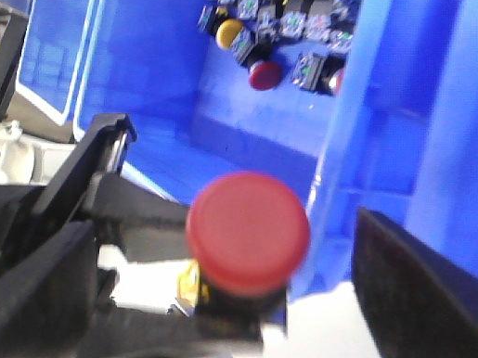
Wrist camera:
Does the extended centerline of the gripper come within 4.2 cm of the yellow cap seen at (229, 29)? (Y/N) Y
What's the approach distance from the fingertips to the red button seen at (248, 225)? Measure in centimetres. 1.7 cm
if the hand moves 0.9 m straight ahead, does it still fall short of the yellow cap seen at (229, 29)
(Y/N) N
